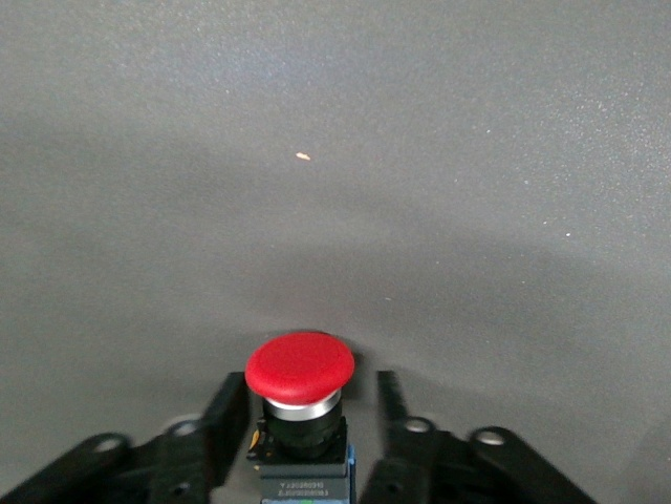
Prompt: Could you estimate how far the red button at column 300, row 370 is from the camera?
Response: 14.0 centimetres.

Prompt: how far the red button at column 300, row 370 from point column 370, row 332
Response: 3.7 centimetres.

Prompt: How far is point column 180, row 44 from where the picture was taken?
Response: 14.0 centimetres.

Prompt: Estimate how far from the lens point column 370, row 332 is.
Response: 16.5 centimetres.

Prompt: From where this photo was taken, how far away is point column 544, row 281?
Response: 15.8 centimetres.

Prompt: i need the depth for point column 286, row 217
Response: 15.4 centimetres.

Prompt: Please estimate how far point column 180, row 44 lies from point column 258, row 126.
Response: 3.8 centimetres.

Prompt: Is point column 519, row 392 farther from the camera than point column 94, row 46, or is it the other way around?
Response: Point column 519, row 392.

